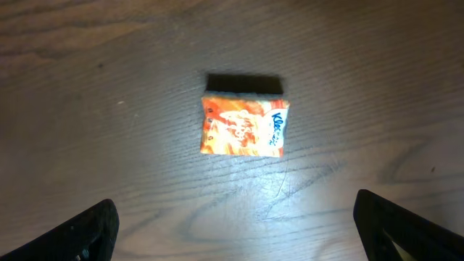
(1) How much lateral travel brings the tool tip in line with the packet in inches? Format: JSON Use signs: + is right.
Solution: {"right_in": 0.5}
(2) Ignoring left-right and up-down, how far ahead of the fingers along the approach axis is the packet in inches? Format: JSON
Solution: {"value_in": 4.3}
